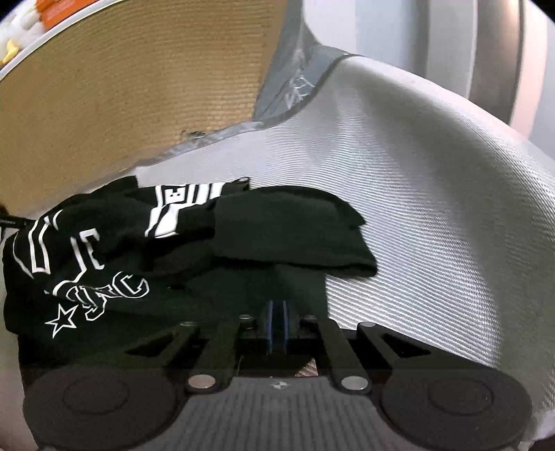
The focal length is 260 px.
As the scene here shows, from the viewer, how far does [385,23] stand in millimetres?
456

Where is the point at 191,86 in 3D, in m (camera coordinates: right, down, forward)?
(-0.140, -0.258, 0.383)

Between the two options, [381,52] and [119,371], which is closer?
[119,371]

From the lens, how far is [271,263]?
216mm

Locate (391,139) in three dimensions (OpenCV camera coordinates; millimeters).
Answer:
(135, -111, 265)

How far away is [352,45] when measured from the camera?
504 mm

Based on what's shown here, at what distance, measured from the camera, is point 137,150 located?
17.00 inches

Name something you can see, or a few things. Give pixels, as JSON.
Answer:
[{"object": "black garment", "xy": [277, 225]}]

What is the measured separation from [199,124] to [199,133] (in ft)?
0.055

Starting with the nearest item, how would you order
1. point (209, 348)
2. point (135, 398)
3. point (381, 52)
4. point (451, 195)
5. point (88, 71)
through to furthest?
point (135, 398), point (209, 348), point (451, 195), point (88, 71), point (381, 52)

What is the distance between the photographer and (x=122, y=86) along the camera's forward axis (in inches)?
13.90

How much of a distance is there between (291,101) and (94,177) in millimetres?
409

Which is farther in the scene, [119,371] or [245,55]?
[245,55]

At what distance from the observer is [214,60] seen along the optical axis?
0.362 metres

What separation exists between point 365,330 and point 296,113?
0.392 meters

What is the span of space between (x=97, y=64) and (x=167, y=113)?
178 millimetres

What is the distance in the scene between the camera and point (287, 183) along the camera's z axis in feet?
1.036

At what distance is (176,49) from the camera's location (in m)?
0.335
